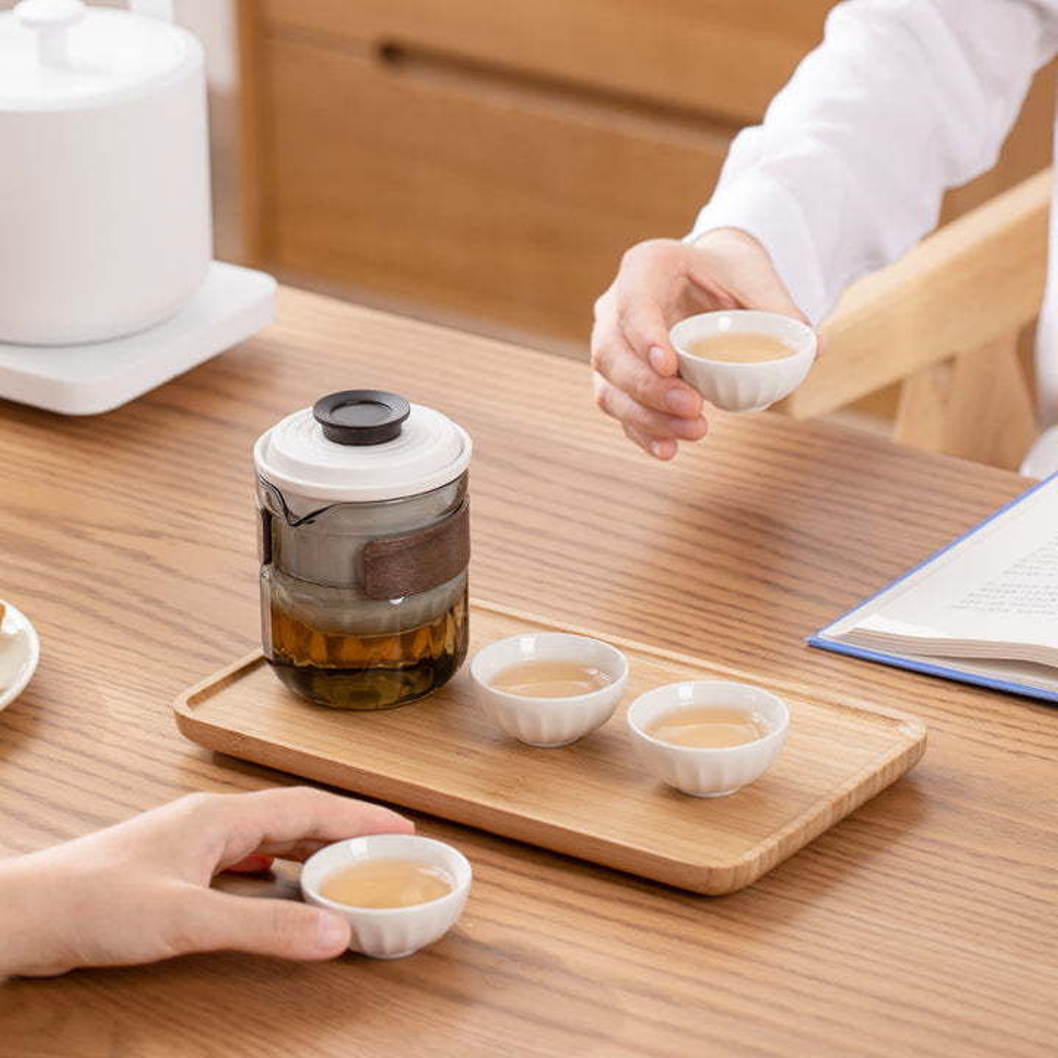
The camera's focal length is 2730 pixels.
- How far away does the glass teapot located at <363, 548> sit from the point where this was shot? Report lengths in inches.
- Its depth is about 41.7 inches.
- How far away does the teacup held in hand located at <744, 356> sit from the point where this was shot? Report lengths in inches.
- Its depth is about 49.1 inches.
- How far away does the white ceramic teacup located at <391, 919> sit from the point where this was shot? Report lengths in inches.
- Its depth is about 37.5 inches.
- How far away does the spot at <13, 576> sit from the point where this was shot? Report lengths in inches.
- Its depth is about 48.1 inches.
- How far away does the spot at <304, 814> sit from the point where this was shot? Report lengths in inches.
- Its depth is about 38.9 inches.
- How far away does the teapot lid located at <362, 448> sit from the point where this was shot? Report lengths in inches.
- Its depth is about 41.7 inches.
